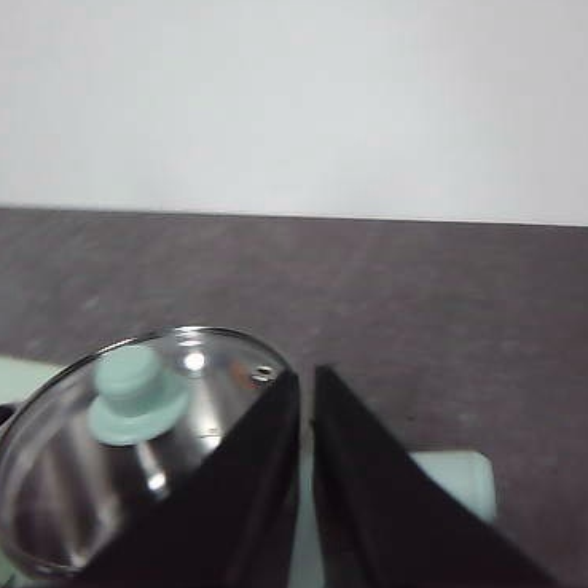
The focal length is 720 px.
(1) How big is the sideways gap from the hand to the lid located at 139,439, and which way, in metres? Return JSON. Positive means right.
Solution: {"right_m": -0.076}
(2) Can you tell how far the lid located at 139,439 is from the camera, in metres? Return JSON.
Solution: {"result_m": 0.331}
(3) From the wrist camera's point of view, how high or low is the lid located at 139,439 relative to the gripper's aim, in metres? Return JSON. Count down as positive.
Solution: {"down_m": 0.141}
